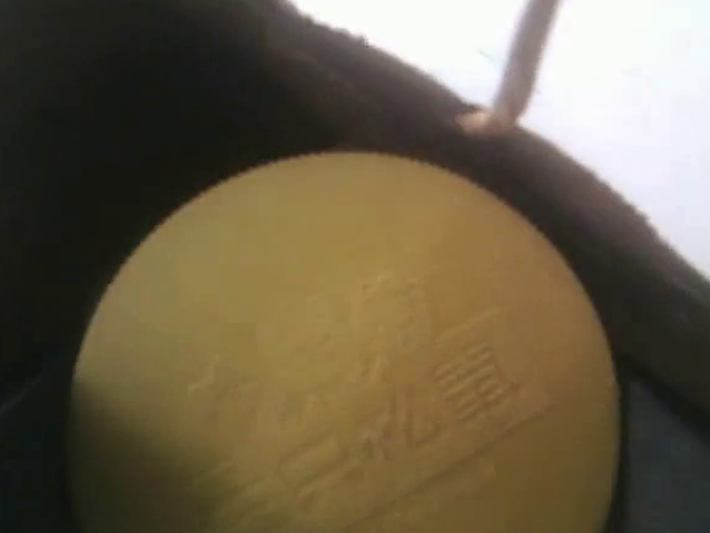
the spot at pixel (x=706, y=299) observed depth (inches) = 14.5
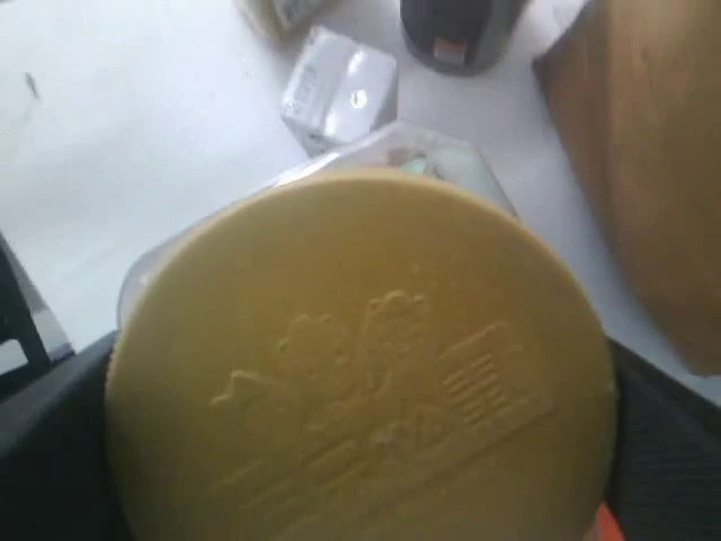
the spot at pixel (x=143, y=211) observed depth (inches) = 13.9
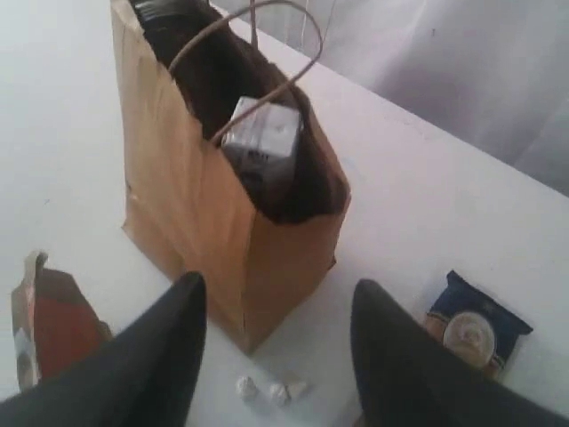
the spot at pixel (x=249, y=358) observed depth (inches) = 17.4
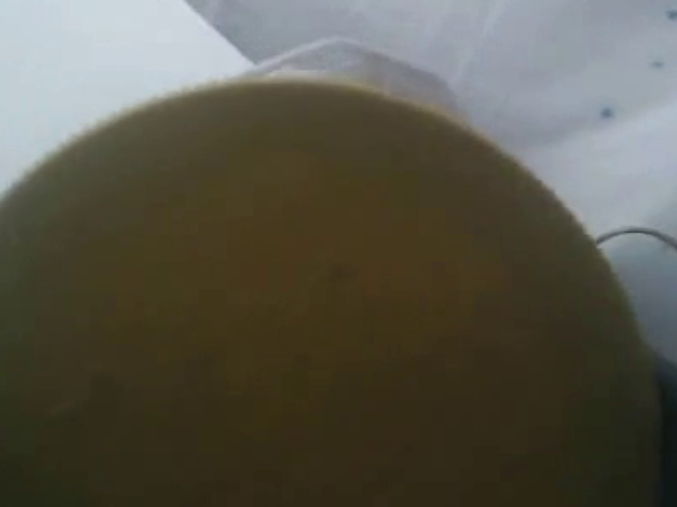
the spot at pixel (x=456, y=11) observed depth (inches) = 30.3
